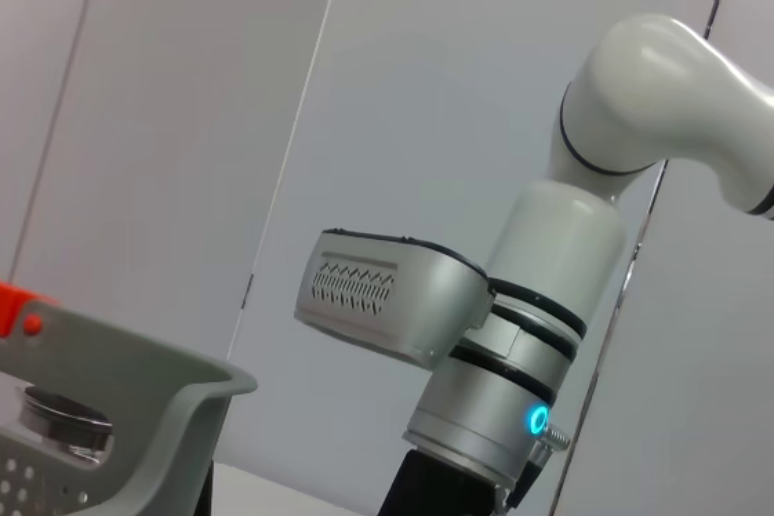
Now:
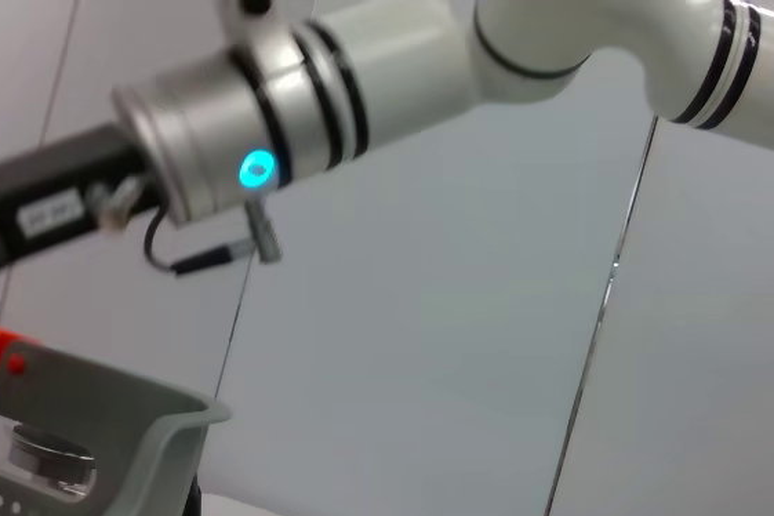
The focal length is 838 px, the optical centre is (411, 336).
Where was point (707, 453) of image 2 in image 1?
[722, 441]
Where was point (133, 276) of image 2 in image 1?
[146, 240]
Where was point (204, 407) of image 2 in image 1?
[228, 377]
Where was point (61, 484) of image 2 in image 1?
[72, 449]
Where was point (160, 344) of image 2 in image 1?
[172, 310]
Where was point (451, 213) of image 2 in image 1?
[472, 187]
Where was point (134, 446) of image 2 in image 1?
[153, 414]
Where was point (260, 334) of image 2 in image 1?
[273, 304]
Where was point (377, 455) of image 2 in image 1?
[387, 431]
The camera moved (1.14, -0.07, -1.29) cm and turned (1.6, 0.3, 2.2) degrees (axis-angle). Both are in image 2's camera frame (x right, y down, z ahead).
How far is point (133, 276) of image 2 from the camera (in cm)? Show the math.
Same point in image 1: (146, 240)
Lens distortion: small
With the camera's turn undone = (146, 240) rotated by (-1.6, -0.3, -2.2) degrees = (139, 274)
Parallax in x = 139 - 133 = 6 px, too small to triangulate
Depth by eye ≈ 91.0 cm
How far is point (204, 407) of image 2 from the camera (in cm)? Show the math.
Same point in image 1: (228, 377)
Lens distortion: small
With the camera's turn undone = (228, 377) rotated by (-1.6, -0.3, -2.2) degrees = (225, 408)
Parallax in x = 225 - 204 = 21 px
Pixels from centre = 225 - 411 = -186 px
Depth = (focal length * move right - pixels from centre * move ahead) / parallax = (838 * 1.14 - (-186) * (-1.29)) / 21 = (955.32 - 239.94) / 21 = 715.38 / 21 = 34.1 cm
